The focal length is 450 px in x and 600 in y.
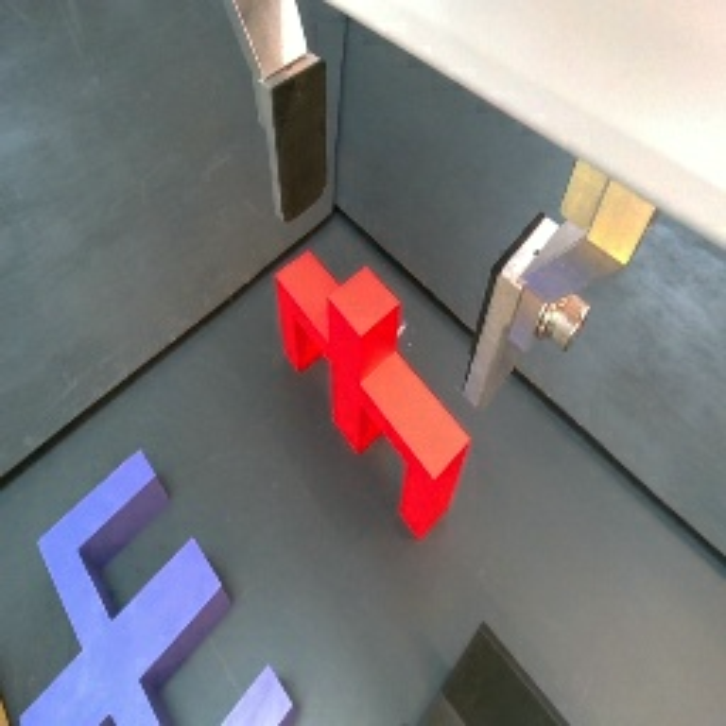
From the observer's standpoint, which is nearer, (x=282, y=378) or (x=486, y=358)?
(x=486, y=358)

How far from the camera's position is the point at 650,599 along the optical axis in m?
0.277

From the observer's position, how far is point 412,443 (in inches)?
9.83

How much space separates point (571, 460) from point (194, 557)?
261 mm

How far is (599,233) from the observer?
0.334 ft

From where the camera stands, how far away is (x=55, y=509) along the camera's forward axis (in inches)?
11.83

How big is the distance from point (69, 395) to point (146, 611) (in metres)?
0.147

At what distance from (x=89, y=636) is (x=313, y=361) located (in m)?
0.199

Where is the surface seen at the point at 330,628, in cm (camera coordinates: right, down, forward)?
(-1.5, 11.9, 26.8)

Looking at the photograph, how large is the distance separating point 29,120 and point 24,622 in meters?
0.246

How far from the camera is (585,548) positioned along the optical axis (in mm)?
291

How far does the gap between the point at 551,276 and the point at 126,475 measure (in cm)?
26.7

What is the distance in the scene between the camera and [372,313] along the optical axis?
0.823 ft

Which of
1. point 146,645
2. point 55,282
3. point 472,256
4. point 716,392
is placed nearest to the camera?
point 146,645

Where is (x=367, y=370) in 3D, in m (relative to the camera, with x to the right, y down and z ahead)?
(0.008, 0.002, 0.267)

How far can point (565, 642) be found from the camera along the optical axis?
0.265 m

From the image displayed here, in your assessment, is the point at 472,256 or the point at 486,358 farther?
the point at 472,256

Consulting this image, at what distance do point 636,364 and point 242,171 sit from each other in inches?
12.91

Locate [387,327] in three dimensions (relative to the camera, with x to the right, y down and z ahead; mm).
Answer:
(19, -17, 259)

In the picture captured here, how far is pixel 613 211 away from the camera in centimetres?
9.8

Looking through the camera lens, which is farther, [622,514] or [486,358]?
[622,514]

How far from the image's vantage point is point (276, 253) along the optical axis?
40.3cm

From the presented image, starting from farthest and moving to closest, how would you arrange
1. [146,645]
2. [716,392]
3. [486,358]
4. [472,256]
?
[472,256], [716,392], [146,645], [486,358]
